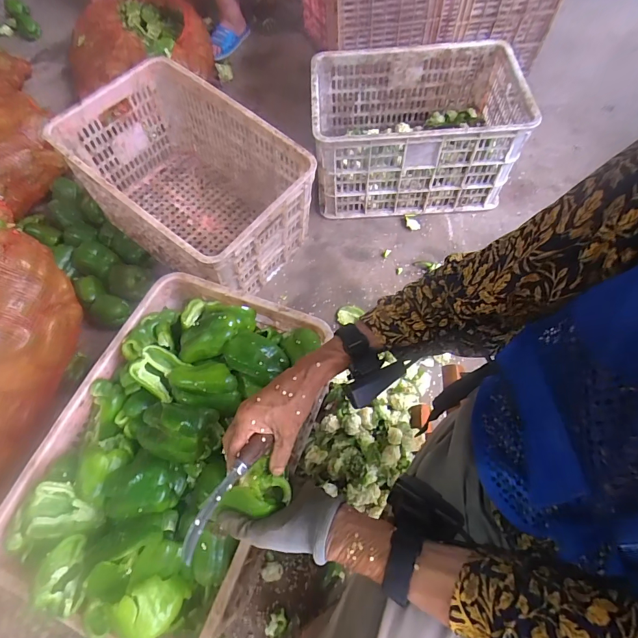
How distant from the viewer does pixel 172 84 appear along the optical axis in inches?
41.42

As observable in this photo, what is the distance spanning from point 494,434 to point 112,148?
1.209 meters

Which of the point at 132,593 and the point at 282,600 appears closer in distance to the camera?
the point at 132,593

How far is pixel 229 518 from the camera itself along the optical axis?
413 mm

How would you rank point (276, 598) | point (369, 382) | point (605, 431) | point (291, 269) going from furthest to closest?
1. point (291, 269)
2. point (276, 598)
3. point (369, 382)
4. point (605, 431)

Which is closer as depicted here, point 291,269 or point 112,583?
point 112,583

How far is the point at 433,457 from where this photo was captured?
43.4 centimetres

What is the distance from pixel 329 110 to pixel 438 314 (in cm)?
112.7

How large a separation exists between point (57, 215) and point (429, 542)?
1394mm

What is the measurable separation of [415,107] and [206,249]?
84.1cm

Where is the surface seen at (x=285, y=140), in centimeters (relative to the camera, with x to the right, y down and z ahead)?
(-8.2, -43.7, 92.1)

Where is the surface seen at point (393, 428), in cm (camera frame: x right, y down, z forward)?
(15.9, 23.3, 80.3)

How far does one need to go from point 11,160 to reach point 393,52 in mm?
1299

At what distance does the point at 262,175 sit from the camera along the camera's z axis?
112.7 centimetres

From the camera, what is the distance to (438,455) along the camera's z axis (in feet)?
1.423

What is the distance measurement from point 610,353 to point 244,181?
1.109m

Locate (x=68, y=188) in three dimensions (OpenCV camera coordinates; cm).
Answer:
(-89.2, -46.4, 134.1)

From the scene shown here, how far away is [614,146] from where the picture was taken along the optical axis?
1411mm

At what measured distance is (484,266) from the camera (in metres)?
0.369

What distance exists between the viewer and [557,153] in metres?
1.351

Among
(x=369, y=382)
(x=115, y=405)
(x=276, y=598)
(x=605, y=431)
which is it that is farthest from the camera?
(x=276, y=598)

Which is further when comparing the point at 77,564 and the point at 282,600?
the point at 282,600

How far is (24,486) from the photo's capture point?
58.2 centimetres
